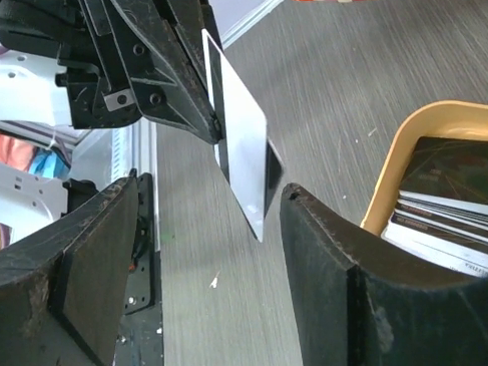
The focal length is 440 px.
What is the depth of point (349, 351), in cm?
7.3
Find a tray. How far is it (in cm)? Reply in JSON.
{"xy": [459, 119], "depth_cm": 33.1}
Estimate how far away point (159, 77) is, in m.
0.232
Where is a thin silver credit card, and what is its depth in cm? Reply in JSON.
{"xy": [247, 154], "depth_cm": 16.8}
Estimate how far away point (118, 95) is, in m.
0.263
